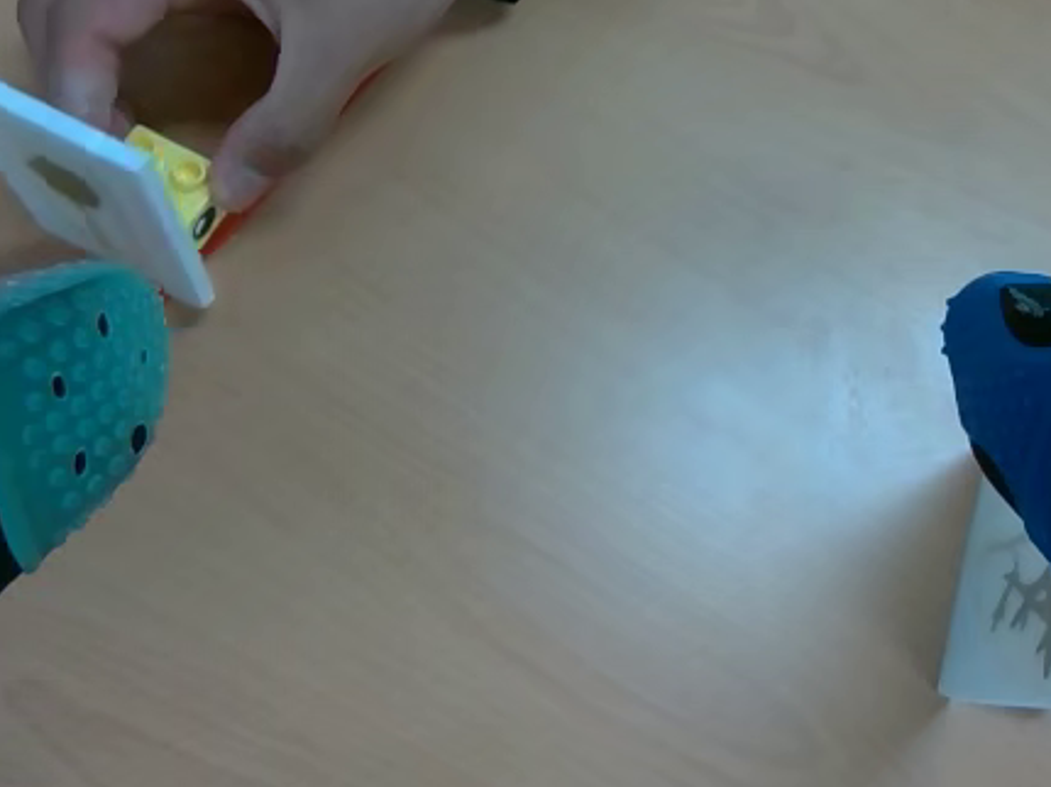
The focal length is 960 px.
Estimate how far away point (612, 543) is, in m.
0.304
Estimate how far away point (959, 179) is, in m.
0.389
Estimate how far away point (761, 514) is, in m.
0.318
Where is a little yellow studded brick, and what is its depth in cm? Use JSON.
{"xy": [184, 167], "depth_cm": 29.8}
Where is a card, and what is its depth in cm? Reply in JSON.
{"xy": [91, 189], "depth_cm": 25.0}
